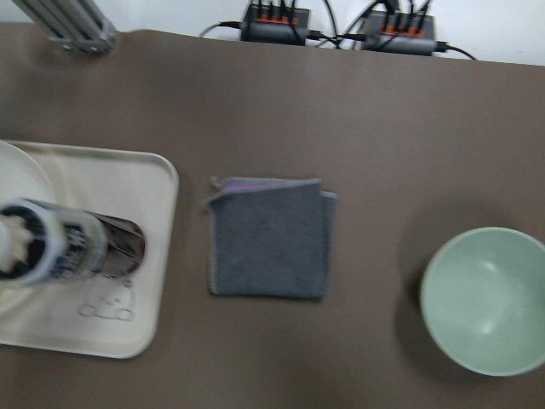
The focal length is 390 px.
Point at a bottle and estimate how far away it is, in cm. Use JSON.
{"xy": [49, 242], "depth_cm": 26.3}
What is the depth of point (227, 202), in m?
0.428
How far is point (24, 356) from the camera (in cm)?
42.3
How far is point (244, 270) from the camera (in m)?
0.415
